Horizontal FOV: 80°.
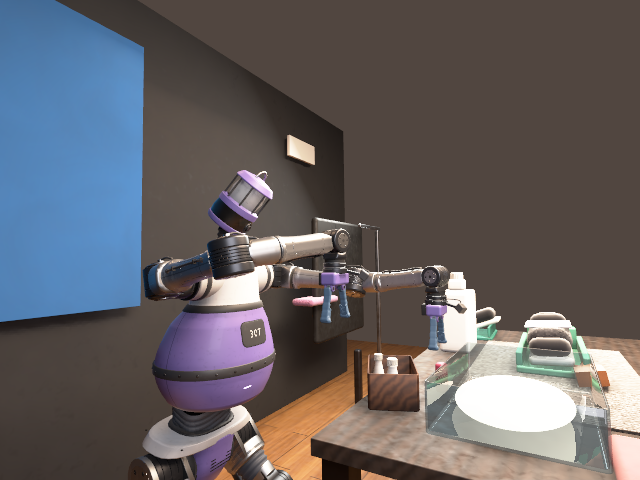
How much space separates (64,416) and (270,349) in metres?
1.107

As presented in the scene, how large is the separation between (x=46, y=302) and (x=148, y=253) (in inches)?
22.64

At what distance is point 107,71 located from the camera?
6.032 feet

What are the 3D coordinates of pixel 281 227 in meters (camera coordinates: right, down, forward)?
(-0.317, -0.103, 3.156)

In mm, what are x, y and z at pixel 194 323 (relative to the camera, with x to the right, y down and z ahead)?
(-382, 254, 1165)

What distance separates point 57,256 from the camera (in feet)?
5.303

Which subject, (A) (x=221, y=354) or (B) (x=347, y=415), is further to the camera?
(A) (x=221, y=354)

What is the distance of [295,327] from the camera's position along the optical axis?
3272 millimetres

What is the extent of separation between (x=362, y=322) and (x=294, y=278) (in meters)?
2.179

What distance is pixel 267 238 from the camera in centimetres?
90.3

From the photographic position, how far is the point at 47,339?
1.647 meters

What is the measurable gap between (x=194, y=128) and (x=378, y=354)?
6.117 ft

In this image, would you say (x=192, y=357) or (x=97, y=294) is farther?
(x=97, y=294)

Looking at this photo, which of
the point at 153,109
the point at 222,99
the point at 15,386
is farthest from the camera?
the point at 222,99

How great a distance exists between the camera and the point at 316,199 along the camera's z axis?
3.666 m

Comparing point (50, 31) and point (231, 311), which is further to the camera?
point (50, 31)

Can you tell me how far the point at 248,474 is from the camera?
1.388 metres

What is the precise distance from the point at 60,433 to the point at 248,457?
3.036ft

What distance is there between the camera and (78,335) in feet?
5.762

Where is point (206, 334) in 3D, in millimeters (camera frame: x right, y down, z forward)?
(-340, 283, 1149)

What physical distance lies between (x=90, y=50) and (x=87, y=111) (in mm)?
291

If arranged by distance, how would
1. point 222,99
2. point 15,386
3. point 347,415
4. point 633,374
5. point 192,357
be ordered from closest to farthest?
point 347,415, point 192,357, point 633,374, point 15,386, point 222,99

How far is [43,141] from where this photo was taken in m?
1.589
